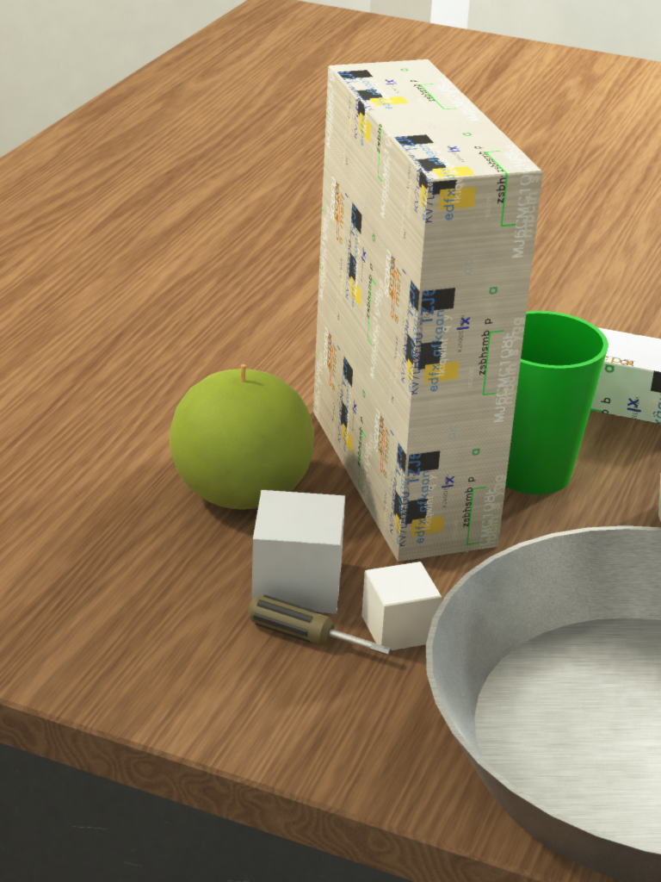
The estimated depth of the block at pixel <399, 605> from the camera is 0.835 m.
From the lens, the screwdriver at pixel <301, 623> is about 0.847 m away.
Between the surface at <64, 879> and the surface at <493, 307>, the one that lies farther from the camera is the surface at <64, 879>.
